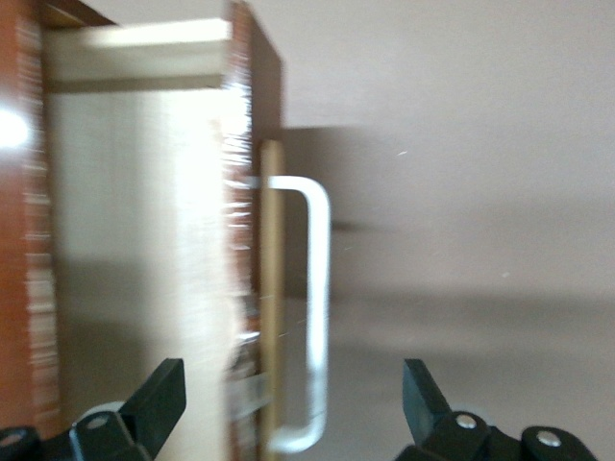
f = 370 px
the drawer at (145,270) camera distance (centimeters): 27
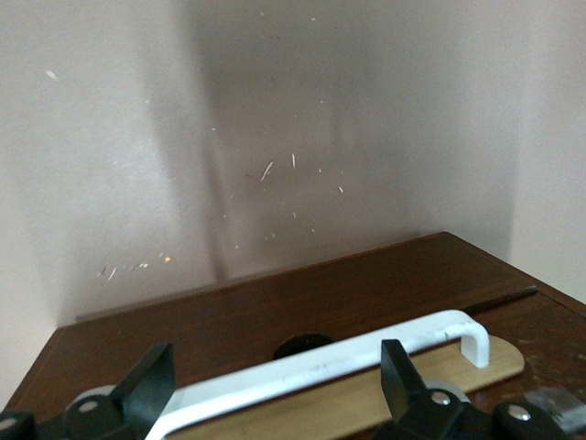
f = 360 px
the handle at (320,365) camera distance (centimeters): 15
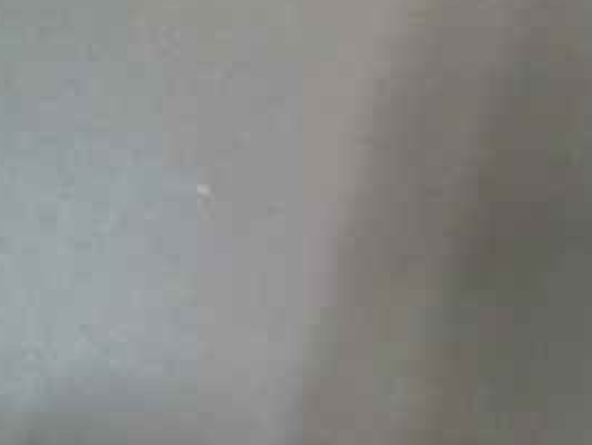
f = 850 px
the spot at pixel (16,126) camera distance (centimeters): 34
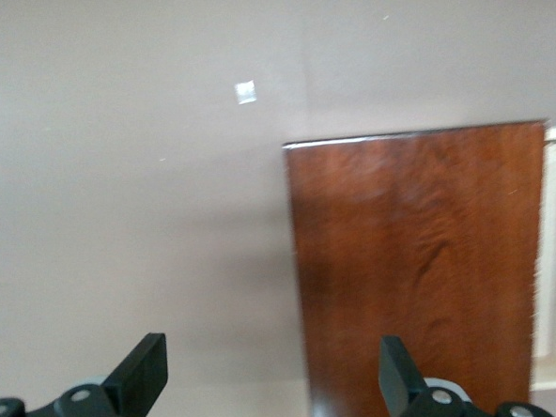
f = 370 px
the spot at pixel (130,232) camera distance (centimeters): 60
